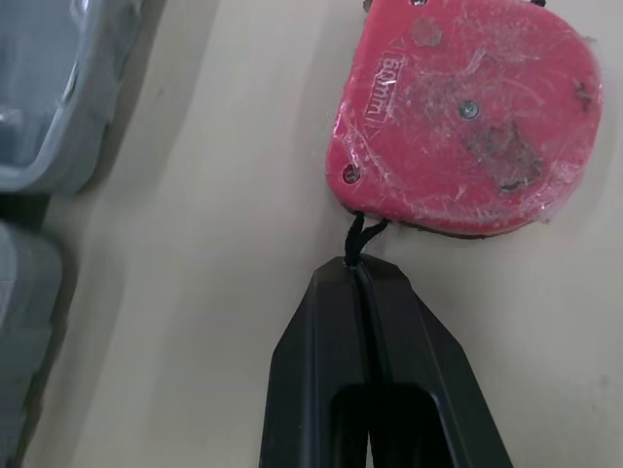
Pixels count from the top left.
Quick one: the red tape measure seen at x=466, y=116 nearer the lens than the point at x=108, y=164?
yes
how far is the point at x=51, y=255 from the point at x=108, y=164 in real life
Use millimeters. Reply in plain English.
Going straight from the point at x=108, y=164 to the point at x=51, y=255 covers 32 millimeters.
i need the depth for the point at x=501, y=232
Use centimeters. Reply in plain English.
Measured from the camera, the point at x=501, y=232 is 9.1 centimeters away.
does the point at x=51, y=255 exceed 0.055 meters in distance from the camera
yes
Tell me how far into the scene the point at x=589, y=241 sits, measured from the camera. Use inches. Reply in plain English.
From the viewpoint of this photo, the point at x=589, y=241 is 3.7 inches away.
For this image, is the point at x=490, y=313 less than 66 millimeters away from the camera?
no
